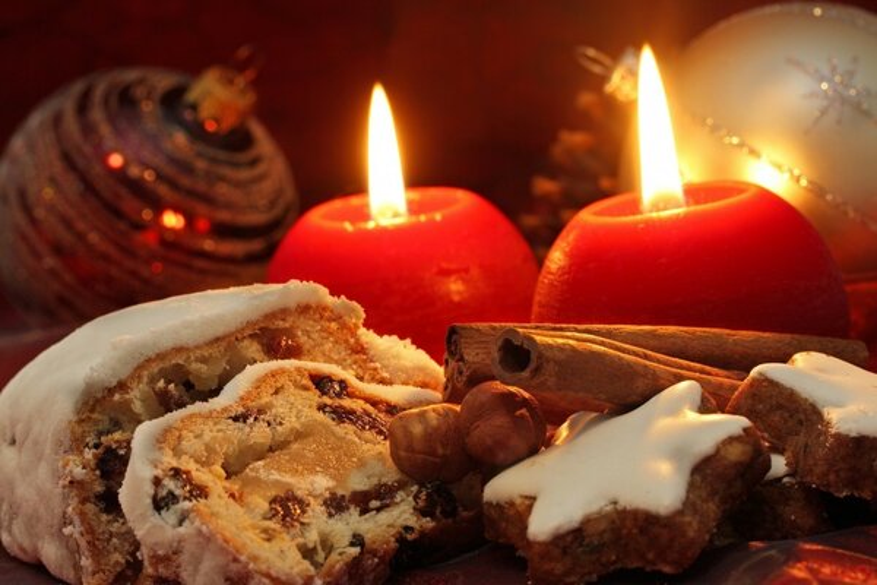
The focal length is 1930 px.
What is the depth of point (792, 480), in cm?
39.5
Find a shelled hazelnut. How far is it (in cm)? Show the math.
Location: (500, 424)
Opposite edges: (464, 398), (538, 449)
Size in the image = √((538 − 464)² + (449 − 398)²) = 90 px
Real size ≈ 1.9 cm
Depth = focal length × real size ÷ size in the image = 1930 × 1.9 ÷ 90 = 40.7 cm
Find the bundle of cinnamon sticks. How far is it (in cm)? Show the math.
Location: (617, 361)
Opposite edges: (445, 364), (866, 356)
Size in the image = √((866 − 445)² + (364 − 356)²) = 421 px
Real size ≈ 9.3 cm
Depth = focal length × real size ÷ size in the image = 1930 × 9.3 ÷ 421 = 42.6 cm
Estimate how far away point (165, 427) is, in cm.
40.8
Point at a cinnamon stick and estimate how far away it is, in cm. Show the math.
Location: (689, 341)
Opposite edges: (455, 326), (867, 353)
Size in the image = √((867 − 455)² + (353 − 326)²) = 413 px
Real size ≈ 9.5 cm
Depth = focal length × real size ÷ size in the image = 1930 × 9.5 ÷ 413 = 44.4 cm
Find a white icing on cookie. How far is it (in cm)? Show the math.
Location: (616, 462)
Opposite edges: (487, 500), (744, 419)
Size in the image = √((744 − 487)² + (500 − 419)²) = 269 px
Real size ≈ 5.4 cm
Depth = focal length × real size ÷ size in the image = 1930 × 5.4 ÷ 269 = 38.7 cm
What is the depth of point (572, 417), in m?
0.419
